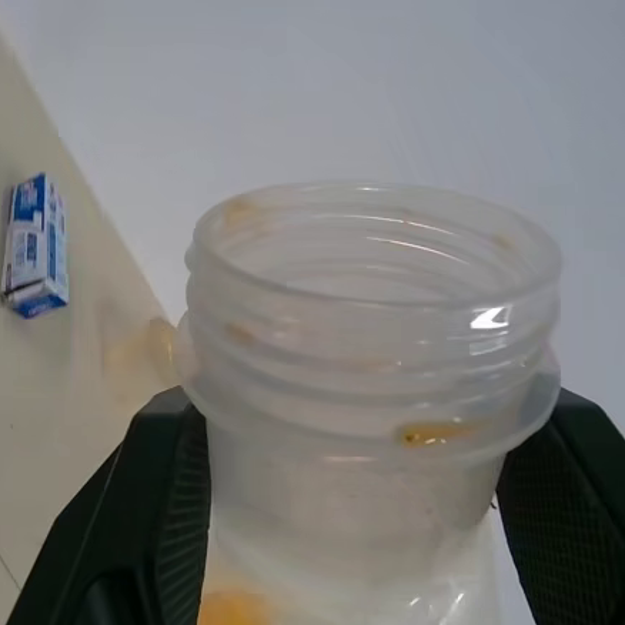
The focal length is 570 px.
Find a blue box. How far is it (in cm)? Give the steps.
Position in the image: (36, 247)
Endpoints: (4, 246), (66, 246)
Apparent size = 66 - 4 = 62 px
Physical size ≈ 4.7 cm
Distance from the camera = focal length * physical size / apparent size = 570 * 4.7 / 62 = 43.2 cm
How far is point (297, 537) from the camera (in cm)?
8.4
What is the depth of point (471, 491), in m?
0.077
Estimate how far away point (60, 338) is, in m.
0.464
